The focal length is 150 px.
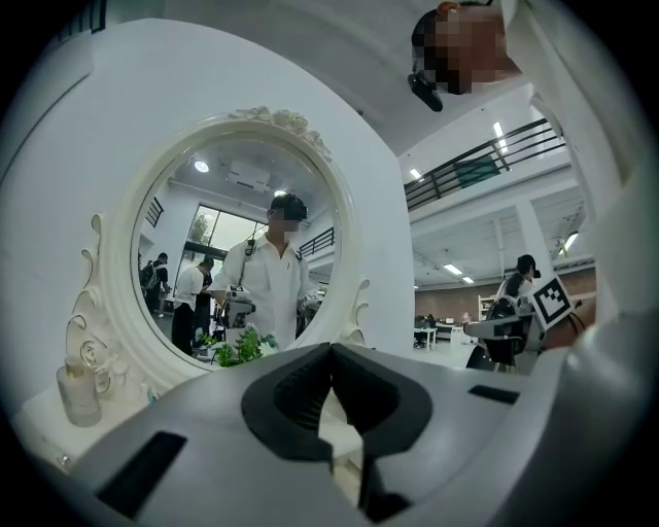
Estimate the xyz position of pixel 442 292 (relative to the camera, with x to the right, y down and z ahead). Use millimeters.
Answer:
(4067, 1014, 4823)

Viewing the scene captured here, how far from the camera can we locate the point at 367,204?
53.4 centimetres

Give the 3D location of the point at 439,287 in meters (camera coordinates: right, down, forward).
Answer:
(3.754, 0.787, 4.628)

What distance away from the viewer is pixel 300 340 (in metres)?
0.306

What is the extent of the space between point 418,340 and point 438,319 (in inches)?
41.03

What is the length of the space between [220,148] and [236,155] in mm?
46

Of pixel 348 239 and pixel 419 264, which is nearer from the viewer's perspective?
pixel 348 239

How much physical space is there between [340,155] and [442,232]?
272.3 cm

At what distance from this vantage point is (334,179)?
1.363 feet

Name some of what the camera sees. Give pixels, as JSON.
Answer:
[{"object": "mirror", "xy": [242, 246]}, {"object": "bottle", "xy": [79, 392]}]

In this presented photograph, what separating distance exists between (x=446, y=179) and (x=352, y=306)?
3282 mm

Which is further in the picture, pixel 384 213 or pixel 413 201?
pixel 413 201

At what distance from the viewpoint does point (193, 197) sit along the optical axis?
0.834ft

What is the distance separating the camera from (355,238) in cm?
41.5

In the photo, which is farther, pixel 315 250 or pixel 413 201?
pixel 413 201

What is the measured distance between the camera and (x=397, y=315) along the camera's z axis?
0.545 metres

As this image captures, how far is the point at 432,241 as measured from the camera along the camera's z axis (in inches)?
112.34

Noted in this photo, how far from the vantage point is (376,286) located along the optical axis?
1.596 ft
